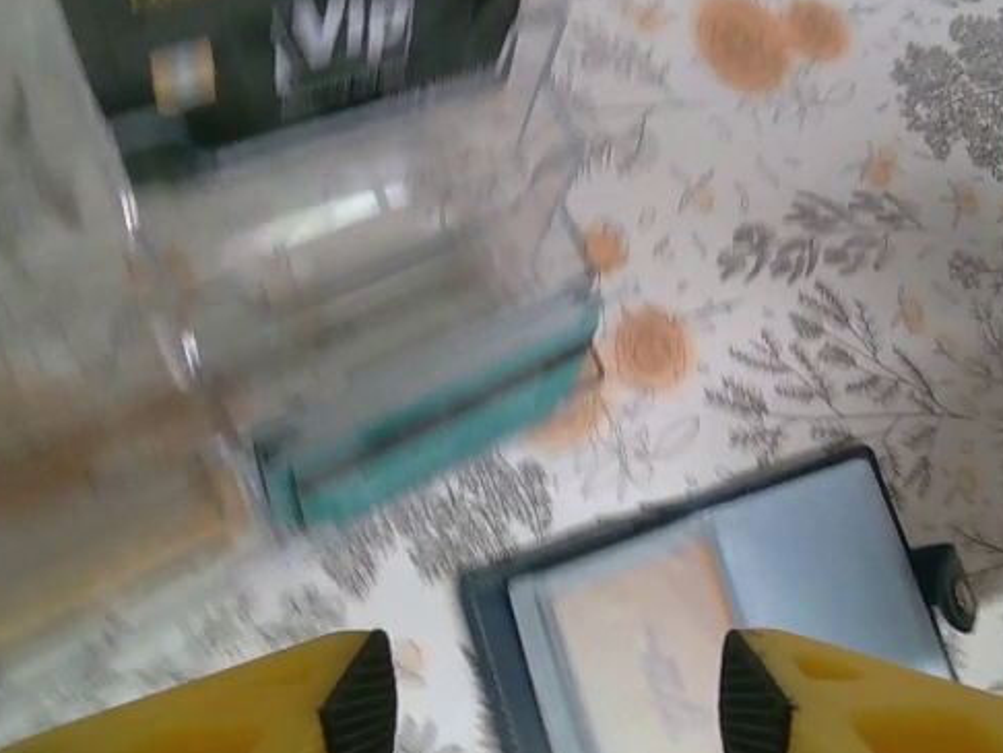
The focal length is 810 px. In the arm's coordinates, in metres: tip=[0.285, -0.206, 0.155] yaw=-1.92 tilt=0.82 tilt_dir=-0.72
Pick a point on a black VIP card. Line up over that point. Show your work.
Black VIP card: pixel (308, 21)
Going straight down, the gripper lands at: (367, 642)
Error right in the image: about -0.033 m
Error up in the image: about 0.115 m
Image right, in the arm's axes = (cos(yaw), sin(yaw)) = (cos(-1.92), sin(-1.92)) = (-0.342, -0.940)
Image up, in the arm's axes = (-sin(yaw), cos(yaw)) = (0.940, -0.342)
Move = error right * image right + error up * image up = -0.033 * (-0.342, -0.940) + 0.115 * (0.940, -0.342) = (0.119, -0.008) m
Goal = tip + move = (0.285, -0.206) + (0.119, -0.008) = (0.404, -0.214) m
Distance to move = sqrt(0.119^2 + (-0.008)^2) = 0.119 m
Lined up already (within 0.02 m)? 0.119 >= 0.02, so no
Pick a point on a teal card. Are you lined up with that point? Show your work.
Teal card: pixel (430, 426)
Going straight down, the gripper lands at: (367, 642)
Error right in the image: about 0.006 m
Error up in the image: about 0.052 m
Image right, in the arm's axes = (cos(yaw), sin(yaw)) = (cos(-1.92), sin(-1.92)) = (-0.342, -0.940)
Image up, in the arm's axes = (-sin(yaw), cos(yaw)) = (0.940, -0.342)
Move = error right * image right + error up * image up = 0.006 * (-0.342, -0.940) + 0.052 * (0.940, -0.342) = (0.047, -0.023) m
Goal = tip + move = (0.285, -0.206) + (0.047, -0.023) = (0.332, -0.229) m
Distance to move = sqrt(0.047^2 + (-0.023)^2) = 0.052 m
Lined up (within 0.02 m)? 0.052 >= 0.02, so no
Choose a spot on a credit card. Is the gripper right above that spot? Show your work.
Credit card: pixel (640, 661)
Going straight down, the gripper lands at: (367, 642)
Error right in the image: about 0.078 m
Error up in the image: about -0.006 m
Image right, in the arm's axes = (cos(yaw), sin(yaw)) = (cos(-1.92), sin(-1.92)) = (-0.342, -0.940)
Image up, in the arm's axes = (-sin(yaw), cos(yaw)) = (0.940, -0.342)
Move = error right * image right + error up * image up = 0.078 * (-0.342, -0.940) + (-0.006) * (0.940, -0.342) = (-0.032, -0.071) m
Goal = tip + move = (0.285, -0.206) + (-0.032, -0.071) = (0.253, -0.277) m
Distance to move = sqrt((-0.032)^2 + (-0.071)^2) = 0.078 m
Lined up (within 0.02 m)? 0.078 >= 0.02, so no
